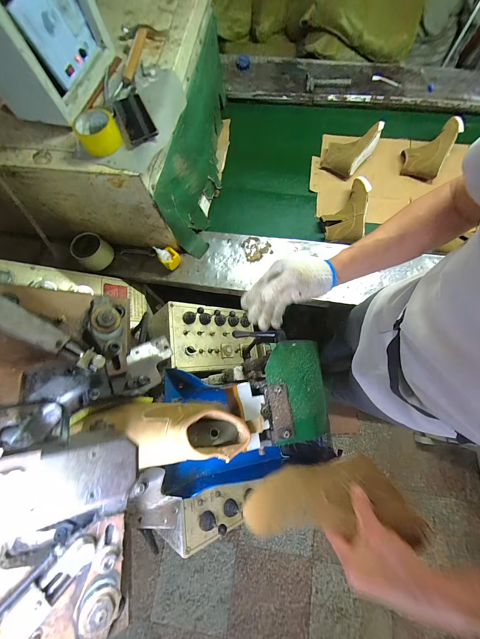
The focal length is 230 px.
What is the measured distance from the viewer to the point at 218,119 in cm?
105.6

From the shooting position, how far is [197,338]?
2.491 feet

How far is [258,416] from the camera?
0.38 meters

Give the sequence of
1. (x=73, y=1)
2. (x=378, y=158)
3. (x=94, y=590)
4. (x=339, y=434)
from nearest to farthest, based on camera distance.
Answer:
(x=94, y=590)
(x=73, y=1)
(x=378, y=158)
(x=339, y=434)

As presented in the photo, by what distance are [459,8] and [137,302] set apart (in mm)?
2508

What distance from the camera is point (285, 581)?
1.18 m

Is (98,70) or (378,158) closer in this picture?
(98,70)

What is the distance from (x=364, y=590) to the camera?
0.30m

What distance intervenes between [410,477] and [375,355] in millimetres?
1301

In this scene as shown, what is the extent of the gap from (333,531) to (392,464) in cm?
127.9

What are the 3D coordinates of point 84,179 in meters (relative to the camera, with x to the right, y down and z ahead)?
(-0.399, -0.360, 0.599)

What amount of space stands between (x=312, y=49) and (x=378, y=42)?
455 mm

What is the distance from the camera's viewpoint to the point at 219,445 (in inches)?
13.65

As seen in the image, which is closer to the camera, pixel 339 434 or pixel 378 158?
pixel 378 158

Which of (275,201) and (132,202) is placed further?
(275,201)

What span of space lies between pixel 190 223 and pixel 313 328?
88.1 cm

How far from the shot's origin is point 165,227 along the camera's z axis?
2.494 ft

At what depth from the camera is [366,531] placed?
319mm

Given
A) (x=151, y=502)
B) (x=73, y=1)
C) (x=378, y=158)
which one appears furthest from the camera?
(x=378, y=158)

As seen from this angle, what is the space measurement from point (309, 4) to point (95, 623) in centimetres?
234.3

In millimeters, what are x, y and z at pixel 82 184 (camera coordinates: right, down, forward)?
(-415, -356, 618)

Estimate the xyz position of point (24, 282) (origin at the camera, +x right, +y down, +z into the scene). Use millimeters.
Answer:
(-662, -114, 718)

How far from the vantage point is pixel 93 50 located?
0.64m
